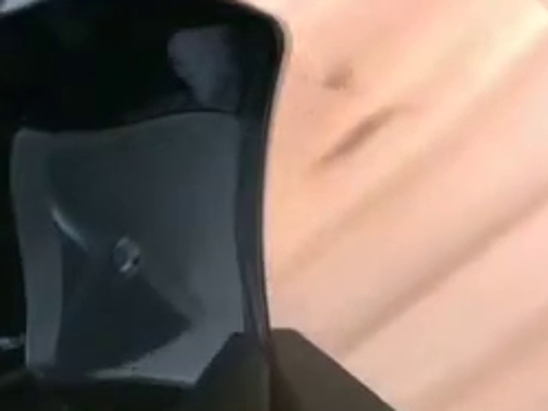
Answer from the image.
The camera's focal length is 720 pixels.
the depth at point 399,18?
~8.7in
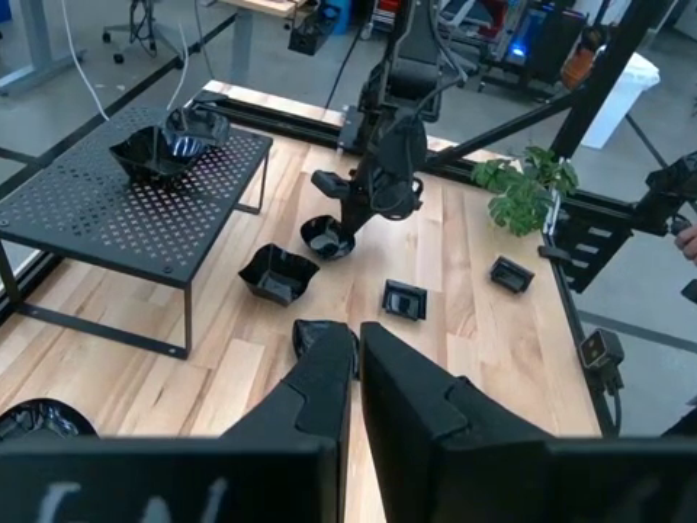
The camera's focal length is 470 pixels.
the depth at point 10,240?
~16.9in
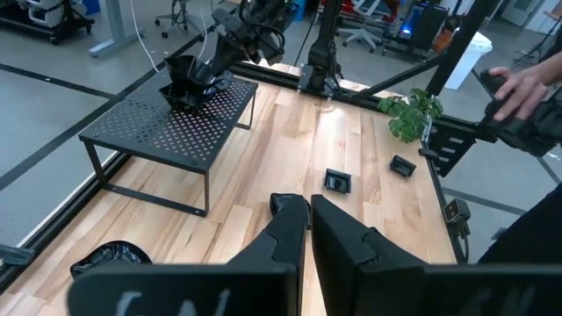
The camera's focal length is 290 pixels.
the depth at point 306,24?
~163.1in
